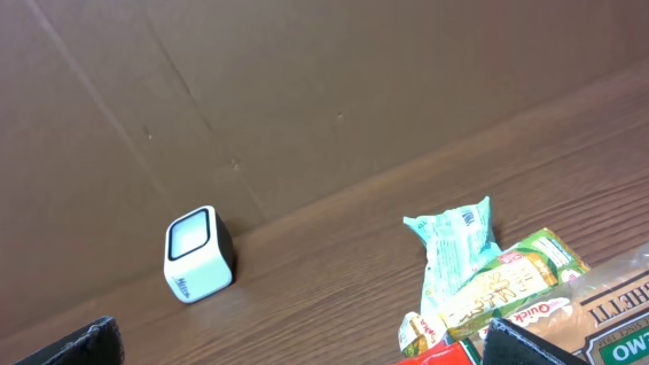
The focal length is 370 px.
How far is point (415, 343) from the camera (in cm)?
25.7
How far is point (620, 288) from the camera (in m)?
0.194
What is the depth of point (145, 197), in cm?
67.7
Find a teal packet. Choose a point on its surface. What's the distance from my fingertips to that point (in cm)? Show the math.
Where the fingertips would meet: at (300, 338), depth ≈ 9.5 cm
Teal packet: at (454, 232), depth ≈ 34.7 cm
Ahead = object depth - fingertip depth = 34.7 - 9.5 = 25.2 cm
Right of the fingertips ≈ 14.3 cm
Down from the fingertips ≈ -0.6 cm
Total distance = sqrt(ahead^2 + right^2 + down^2) = sqrt(25.2^2 + 14.3^2 + (-0.6)^2) = 29.0 cm
